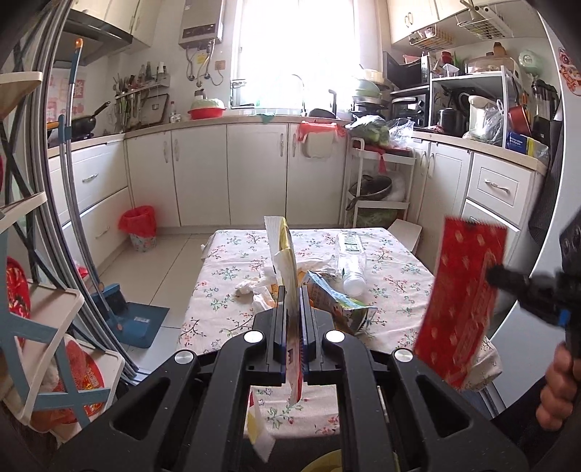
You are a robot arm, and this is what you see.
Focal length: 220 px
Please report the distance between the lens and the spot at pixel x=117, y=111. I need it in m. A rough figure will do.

1.3 metres

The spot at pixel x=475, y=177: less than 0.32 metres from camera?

no

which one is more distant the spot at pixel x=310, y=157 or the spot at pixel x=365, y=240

the spot at pixel x=310, y=157

